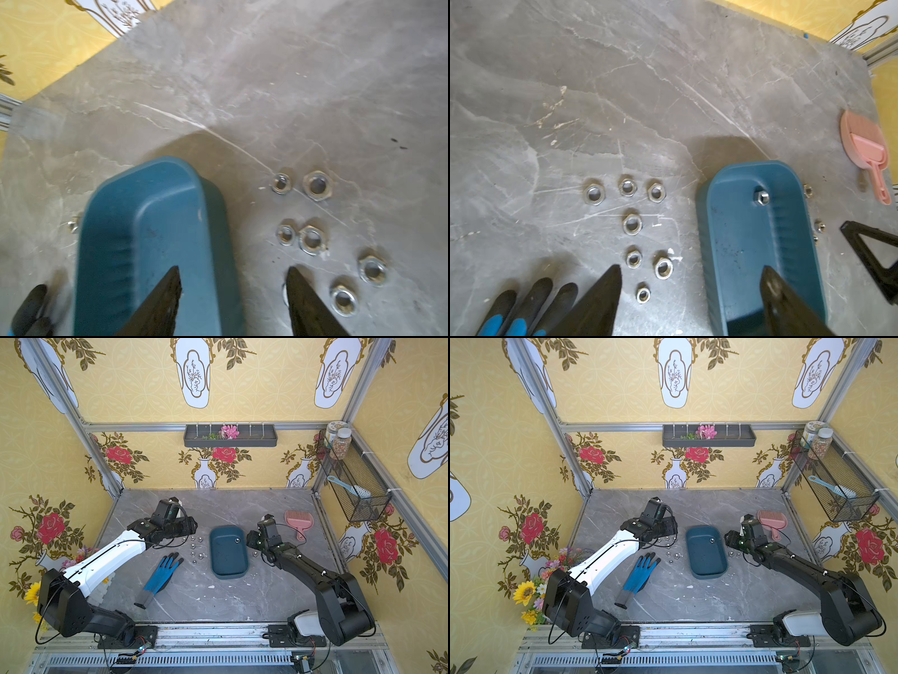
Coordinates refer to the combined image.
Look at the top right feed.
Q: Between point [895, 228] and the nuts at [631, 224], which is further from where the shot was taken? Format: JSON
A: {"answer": "point [895, 228]"}
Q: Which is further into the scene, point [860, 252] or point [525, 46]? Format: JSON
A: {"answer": "point [525, 46]"}
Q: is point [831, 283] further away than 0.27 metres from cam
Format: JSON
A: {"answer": true}
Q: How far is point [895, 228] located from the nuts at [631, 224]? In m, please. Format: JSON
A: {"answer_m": 0.626}
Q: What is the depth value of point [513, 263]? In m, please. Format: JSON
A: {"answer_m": 0.224}
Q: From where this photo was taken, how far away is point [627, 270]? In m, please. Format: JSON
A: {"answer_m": 0.256}
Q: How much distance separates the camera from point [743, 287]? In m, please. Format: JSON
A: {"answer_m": 0.294}
